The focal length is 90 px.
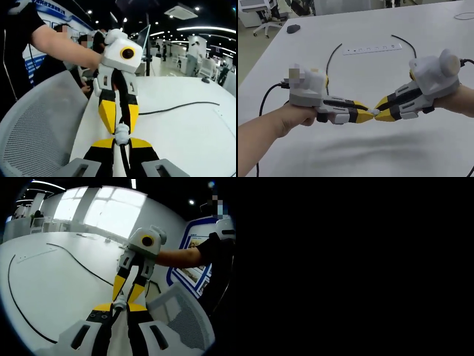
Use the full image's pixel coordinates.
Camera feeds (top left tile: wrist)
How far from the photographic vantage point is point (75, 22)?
2.380m

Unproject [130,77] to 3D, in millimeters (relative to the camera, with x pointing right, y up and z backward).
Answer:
(27, 24, -195)

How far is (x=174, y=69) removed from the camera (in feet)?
12.534

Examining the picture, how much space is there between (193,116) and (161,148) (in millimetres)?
195

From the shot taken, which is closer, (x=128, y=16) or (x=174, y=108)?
(x=174, y=108)

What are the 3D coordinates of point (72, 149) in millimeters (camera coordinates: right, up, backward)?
(-133, -172, -194)

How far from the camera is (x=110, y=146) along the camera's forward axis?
80mm

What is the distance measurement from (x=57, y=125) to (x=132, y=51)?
269 millimetres

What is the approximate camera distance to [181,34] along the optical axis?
3.786 m

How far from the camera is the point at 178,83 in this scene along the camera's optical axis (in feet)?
1.741

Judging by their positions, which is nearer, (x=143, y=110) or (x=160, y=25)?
(x=143, y=110)

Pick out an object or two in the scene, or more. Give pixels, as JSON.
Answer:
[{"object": "grey mesh chair", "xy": [33, 134]}, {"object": "cable", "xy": [124, 156]}]

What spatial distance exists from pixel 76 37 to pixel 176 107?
3.481 metres

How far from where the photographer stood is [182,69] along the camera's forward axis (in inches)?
126.10

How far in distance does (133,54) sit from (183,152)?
0.847ft

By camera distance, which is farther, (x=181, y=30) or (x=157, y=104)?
(x=181, y=30)

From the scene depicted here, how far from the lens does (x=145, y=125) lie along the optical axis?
24.6cm

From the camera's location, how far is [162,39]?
4.639m
